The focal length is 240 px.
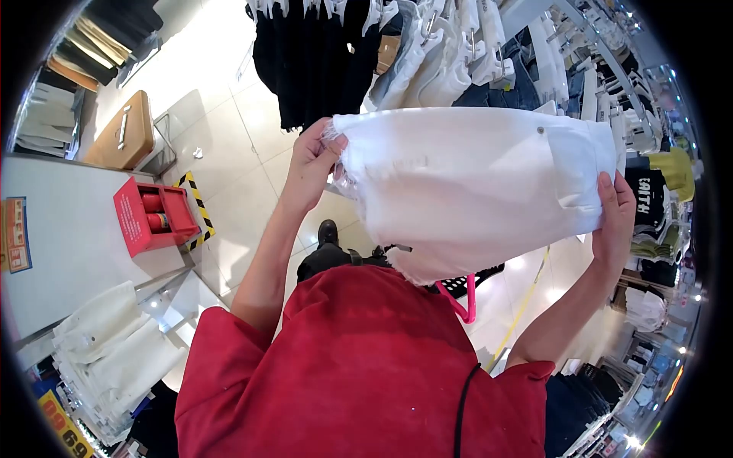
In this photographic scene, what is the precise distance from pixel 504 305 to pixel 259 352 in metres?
1.938

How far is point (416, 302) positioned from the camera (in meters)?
0.384

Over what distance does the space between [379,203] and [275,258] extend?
6.24 inches

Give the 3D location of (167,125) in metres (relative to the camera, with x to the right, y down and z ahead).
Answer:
(-1.452, -0.846, 1.238)

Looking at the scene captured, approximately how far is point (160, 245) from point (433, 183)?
1372mm

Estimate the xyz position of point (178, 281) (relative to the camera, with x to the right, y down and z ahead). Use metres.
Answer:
(-1.272, 0.343, 1.334)

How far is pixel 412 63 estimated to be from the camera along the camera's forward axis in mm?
192

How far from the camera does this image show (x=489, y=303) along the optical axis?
152.1 cm

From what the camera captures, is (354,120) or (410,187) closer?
(354,120)

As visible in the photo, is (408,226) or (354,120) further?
(408,226)

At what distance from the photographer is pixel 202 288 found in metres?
1.373

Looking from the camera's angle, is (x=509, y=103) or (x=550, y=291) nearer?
(x=509, y=103)

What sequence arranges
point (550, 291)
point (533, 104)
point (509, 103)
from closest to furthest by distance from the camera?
1. point (533, 104)
2. point (509, 103)
3. point (550, 291)

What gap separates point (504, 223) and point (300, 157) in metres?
0.246

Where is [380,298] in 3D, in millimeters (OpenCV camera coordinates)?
(43, 104, 364)

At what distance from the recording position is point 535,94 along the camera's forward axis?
0.679 ft

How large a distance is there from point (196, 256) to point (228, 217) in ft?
1.326

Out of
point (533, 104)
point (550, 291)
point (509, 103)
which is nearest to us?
point (533, 104)

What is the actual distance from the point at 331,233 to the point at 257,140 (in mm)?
786

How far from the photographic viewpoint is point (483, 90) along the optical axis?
0.341m

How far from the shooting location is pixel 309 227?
1385 millimetres

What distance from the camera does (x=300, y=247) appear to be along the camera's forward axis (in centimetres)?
143.3

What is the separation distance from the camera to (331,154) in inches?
10.52
